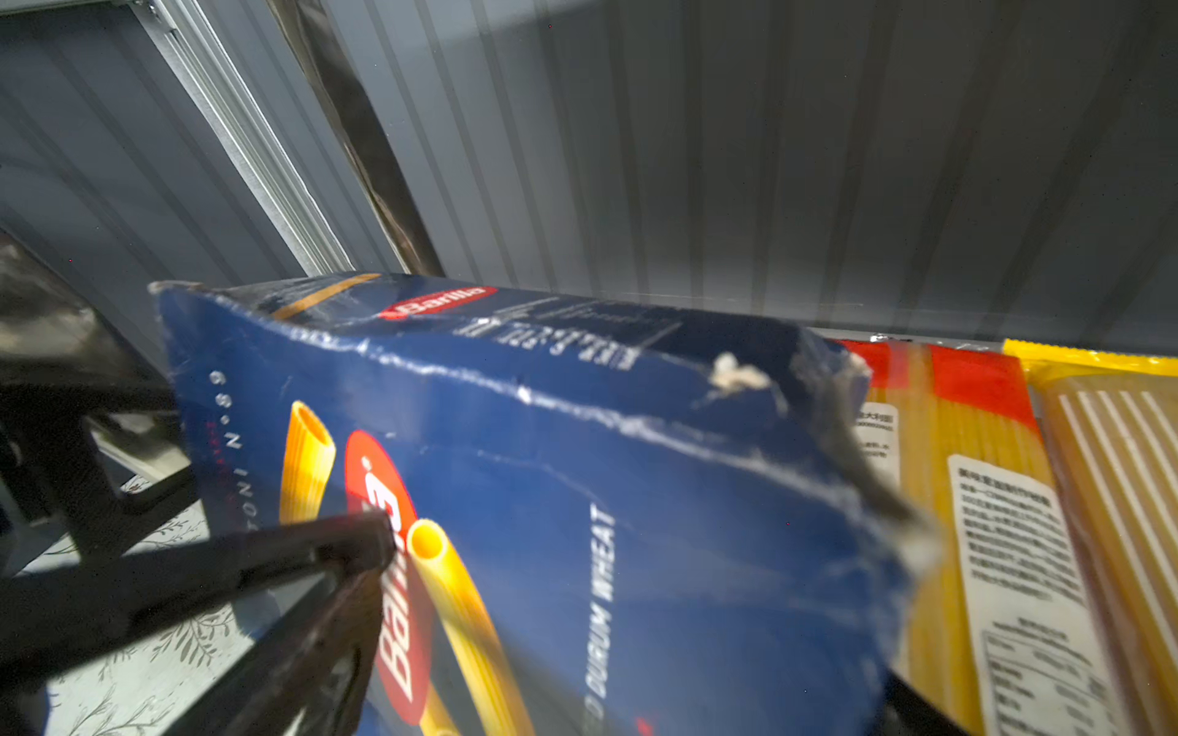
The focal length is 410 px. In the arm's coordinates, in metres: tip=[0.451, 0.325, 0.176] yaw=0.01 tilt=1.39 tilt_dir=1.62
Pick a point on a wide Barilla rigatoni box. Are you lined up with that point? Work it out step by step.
Wide Barilla rigatoni box: pixel (468, 430)
Going straight down, the gripper lands at: (563, 594)
Error right in the image ≈ -0.008 m
Error up in the image ≈ 0.008 m
Image right, in the arm's axes = (cos(yaw), sin(yaw)) = (cos(0.01), sin(0.01)) = (1.000, 0.010)
Image up, in the arm's axes = (-sin(yaw), cos(yaw)) = (-0.010, 1.000)
Move = error right · image right + error up · image up = -0.008 · (1.000, 0.010) + 0.008 · (-0.010, 1.000) = (-0.008, 0.008) m
Target = tip + move = (0.451, 0.325) + (-0.008, 0.008) = (0.443, 0.333) m
Distance to move = √((-0.008)² + 0.008²) = 0.011 m
Lined up (within 0.02 m)? 0.011 < 0.02, so yes
